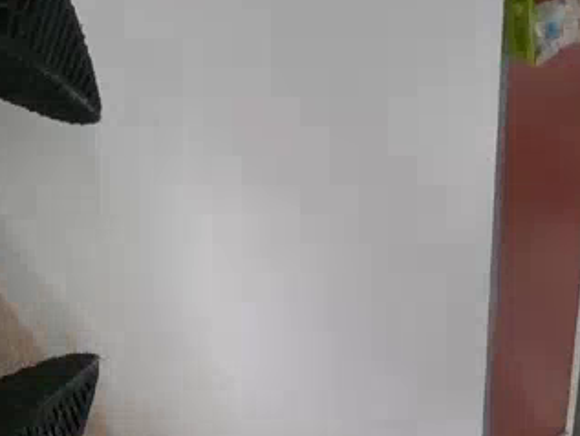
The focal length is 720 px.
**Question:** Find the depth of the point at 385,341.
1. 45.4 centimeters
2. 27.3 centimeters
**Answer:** 1.

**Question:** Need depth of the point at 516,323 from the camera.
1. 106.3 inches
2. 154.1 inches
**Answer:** 1.

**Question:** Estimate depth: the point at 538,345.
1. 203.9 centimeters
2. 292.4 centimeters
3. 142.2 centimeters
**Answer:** 2.

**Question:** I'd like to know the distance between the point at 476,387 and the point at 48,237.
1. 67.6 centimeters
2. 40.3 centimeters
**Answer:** 2.

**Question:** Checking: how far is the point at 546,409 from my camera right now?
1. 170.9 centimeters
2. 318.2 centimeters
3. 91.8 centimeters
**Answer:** 2.

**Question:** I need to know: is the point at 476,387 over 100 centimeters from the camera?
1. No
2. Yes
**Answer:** 1.

